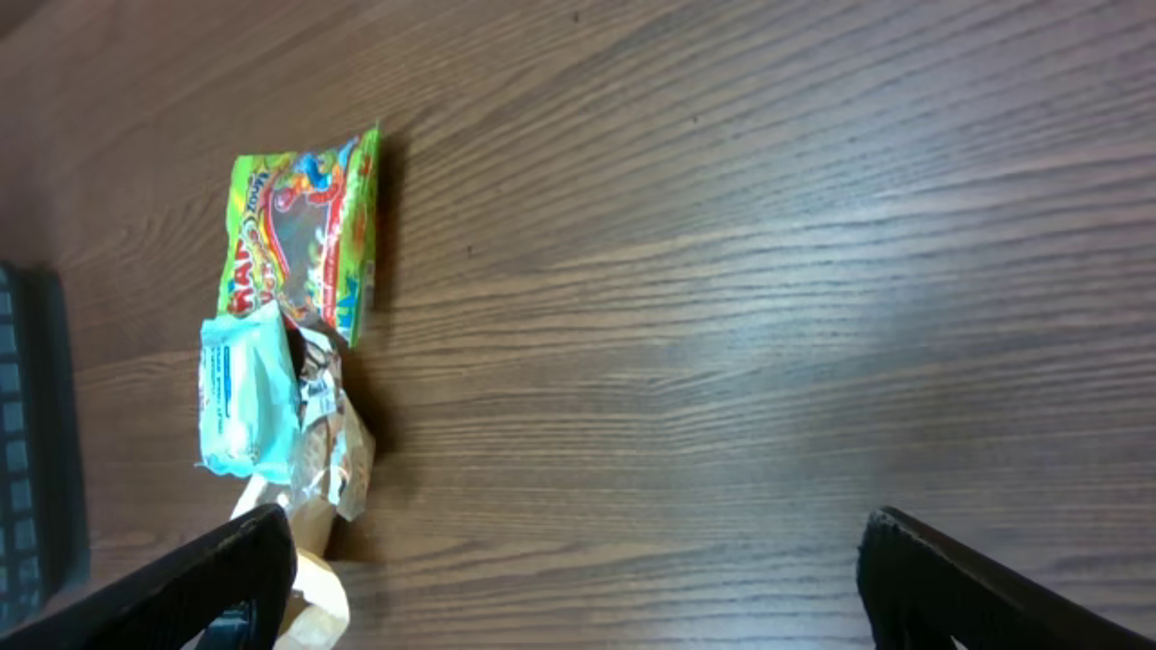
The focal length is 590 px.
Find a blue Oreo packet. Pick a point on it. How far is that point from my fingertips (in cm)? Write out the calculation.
Where the fingertips would meet: pixel (571, 537), depth ≈ 9.5 cm
Blue Oreo packet: pixel (250, 425), depth ≈ 40.1 cm
Forward = object depth - fingertip depth = 40.1 - 9.5 = 30.6 cm
Right of the fingertips ≈ -22.2 cm
Down from the fingertips ≈ 3.6 cm
Total distance = √(forward² + right² + down²) = √(30.6² + (-22.2)² + 3.6²) = 38.0 cm
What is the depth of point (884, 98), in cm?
26.8
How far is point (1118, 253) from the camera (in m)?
0.23
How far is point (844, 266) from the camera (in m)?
0.28
